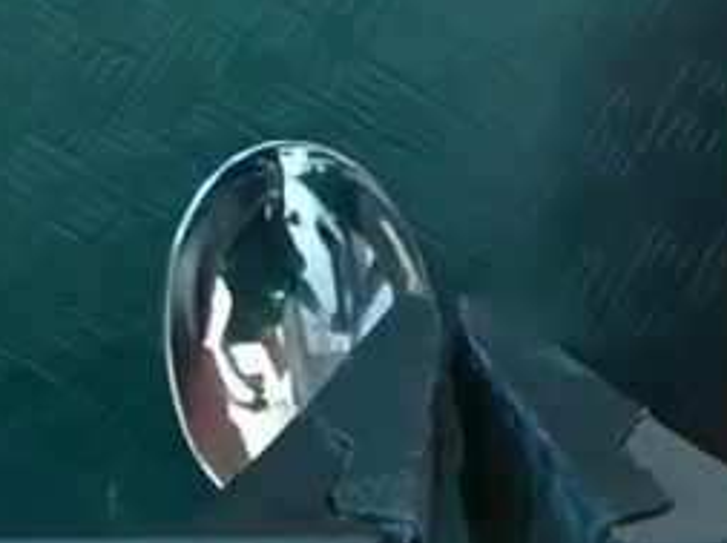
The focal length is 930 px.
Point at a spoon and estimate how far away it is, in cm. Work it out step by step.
Pixel: (291, 254)
Edge pixels: (170, 378), (372, 182)
Size in pixels = sqrt((372 - 170)^2 + (378 - 182)^2) = 281 px
Actual size ≈ 4.0 cm
Distance from the camera = focal length * actual size / size in pixels = 930 * 4.0 / 281 = 13.2 cm
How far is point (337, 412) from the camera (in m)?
0.074
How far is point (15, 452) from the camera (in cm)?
13.0
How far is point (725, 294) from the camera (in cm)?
14.7
